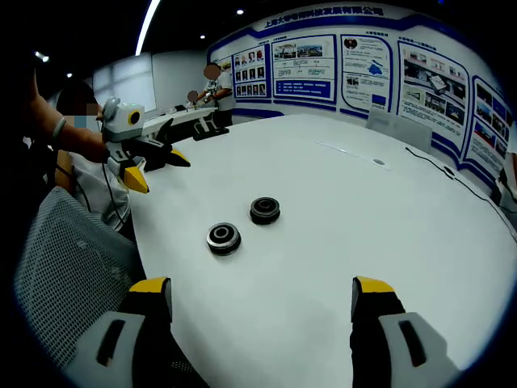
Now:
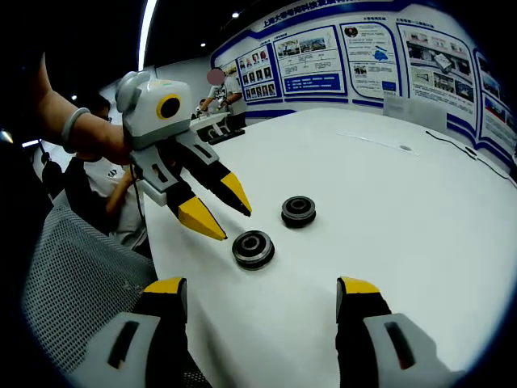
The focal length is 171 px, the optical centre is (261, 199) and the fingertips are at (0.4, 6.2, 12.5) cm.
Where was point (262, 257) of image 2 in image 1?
[229, 244]
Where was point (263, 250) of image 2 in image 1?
[231, 239]
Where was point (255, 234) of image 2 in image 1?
[226, 226]
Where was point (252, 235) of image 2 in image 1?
[223, 226]
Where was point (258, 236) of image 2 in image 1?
[228, 227]
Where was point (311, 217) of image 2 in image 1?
[275, 216]
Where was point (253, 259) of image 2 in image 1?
[222, 246]
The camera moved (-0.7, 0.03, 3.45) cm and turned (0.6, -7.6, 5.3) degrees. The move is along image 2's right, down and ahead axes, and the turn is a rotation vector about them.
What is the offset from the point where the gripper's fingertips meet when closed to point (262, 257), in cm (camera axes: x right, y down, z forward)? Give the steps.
In image 1: (229, 244)
Lens distortion: small
Without the rotation = (229, 244) rotated by (-0.6, 7.6, -5.3) degrees = (256, 247)
Shift in y = 247 - 257 = -10 px
Pixels from centre = 247 - 199 = 48 px
Depth = (focal length * move down - pixels from centre * move ahead) / shift = (171 * 0.03 - 48 * 3.45) / (-10) = (5.13 - 165.6) / (-10) = -160.47 / (-10) = 16.0 cm
Right of the camera ~ 0.0 cm
Down from the camera ~ 5.6 cm
From the fingertips = (right, down, depth) - fingertips = (0.0, 5.6, 16.0) - (0.4, 6.2, 12.5) = (-0.4, -0.6, 3.5) cm
If I closed now, would that point be between the fingertips? no
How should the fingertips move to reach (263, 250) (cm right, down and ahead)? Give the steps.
In image 1: (231, 239)
Lens distortion: small
Without the rotation = (231, 239) rotated by (-0.6, 7.6, -5.3) degrees = (258, 242)
Shift in y = 242 - 250 = -8 px, too small to triangulate
Estimated depth ~ 16.2 cm
Right of the camera ~ 0.2 cm
Down from the camera ~ 5.0 cm
From the fingertips = (right, down, depth) - fingertips = (0.2, 5.0, 16.2) - (0.4, 6.2, 12.5) = (-0.2, -1.2, 3.7) cm
If I closed now, would that point be between the fingertips? no
